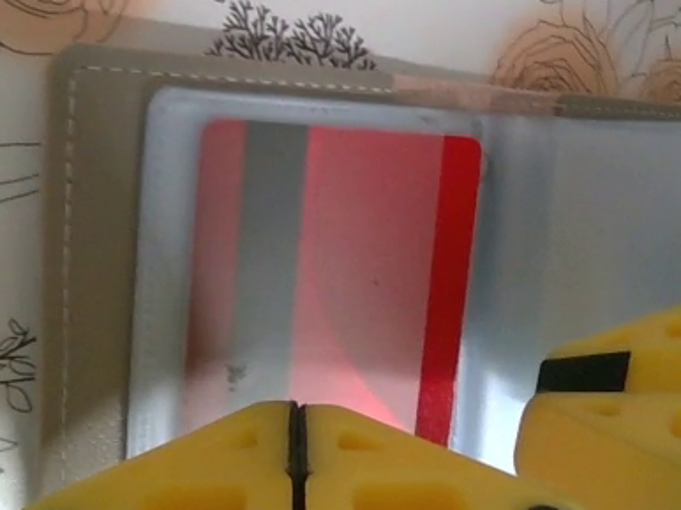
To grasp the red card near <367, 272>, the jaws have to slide right.
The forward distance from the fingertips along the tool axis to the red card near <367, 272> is 3 cm.
